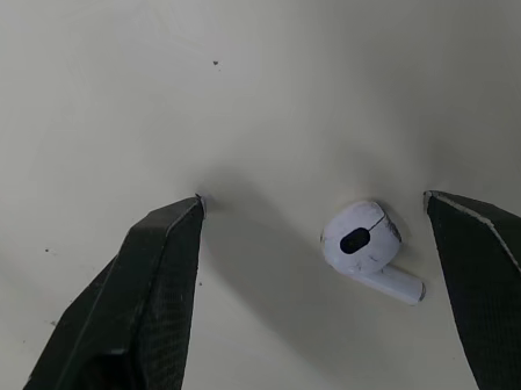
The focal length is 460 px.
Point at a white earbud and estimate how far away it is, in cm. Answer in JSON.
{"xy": [362, 240], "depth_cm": 10.1}
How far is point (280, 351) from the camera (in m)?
0.116
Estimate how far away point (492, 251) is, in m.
0.074
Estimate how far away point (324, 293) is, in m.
0.111
